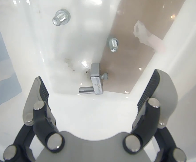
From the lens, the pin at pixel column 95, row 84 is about 128 mm away.
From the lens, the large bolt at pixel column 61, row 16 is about 90 mm away.
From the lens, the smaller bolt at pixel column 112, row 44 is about 109 mm away.
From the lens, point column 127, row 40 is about 116 mm away.
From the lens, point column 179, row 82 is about 171 mm away.
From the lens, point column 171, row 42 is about 120 mm away.
